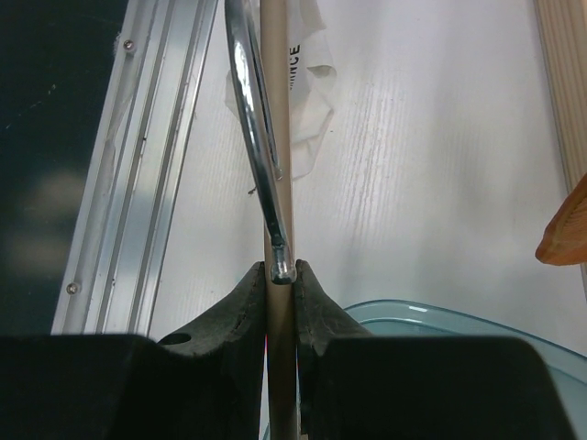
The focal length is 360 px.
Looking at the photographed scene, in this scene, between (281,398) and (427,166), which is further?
(427,166)

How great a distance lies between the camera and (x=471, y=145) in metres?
0.34

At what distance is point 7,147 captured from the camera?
1.139 ft

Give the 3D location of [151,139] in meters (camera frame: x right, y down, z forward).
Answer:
(-0.138, -0.080, 0.348)

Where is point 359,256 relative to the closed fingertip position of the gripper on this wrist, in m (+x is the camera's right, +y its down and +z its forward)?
(0.063, 0.011, 0.183)

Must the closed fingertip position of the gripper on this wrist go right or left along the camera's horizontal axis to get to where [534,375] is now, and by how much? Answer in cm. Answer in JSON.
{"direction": "right", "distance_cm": 2.6}

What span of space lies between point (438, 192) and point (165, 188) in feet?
0.84

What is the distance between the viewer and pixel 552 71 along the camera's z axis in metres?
0.34

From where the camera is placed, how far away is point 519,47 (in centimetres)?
34.9

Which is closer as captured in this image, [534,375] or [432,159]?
[534,375]

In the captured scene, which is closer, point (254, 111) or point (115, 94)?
point (254, 111)

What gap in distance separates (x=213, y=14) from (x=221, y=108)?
0.328 ft

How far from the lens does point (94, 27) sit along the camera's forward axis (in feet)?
1.18

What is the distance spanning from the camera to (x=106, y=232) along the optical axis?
1.113ft

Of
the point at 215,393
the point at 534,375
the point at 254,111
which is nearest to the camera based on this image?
the point at 534,375

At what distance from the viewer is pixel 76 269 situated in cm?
33.6

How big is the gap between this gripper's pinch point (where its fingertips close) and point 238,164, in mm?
214

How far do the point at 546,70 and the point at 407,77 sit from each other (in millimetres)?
131

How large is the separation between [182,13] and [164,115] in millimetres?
107

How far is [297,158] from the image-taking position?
0.34m

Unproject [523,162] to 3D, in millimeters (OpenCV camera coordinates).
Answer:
(214, -56, 337)

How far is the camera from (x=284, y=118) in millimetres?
130

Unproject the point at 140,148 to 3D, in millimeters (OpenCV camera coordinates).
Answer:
(-149, -71, 347)

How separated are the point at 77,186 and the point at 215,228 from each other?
0.457 feet

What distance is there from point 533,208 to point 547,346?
145 millimetres

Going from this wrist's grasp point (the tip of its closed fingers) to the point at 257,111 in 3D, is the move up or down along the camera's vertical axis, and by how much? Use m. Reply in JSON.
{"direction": "up", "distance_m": 0.051}

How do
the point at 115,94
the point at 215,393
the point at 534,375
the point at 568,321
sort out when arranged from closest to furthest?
the point at 534,375, the point at 215,393, the point at 568,321, the point at 115,94
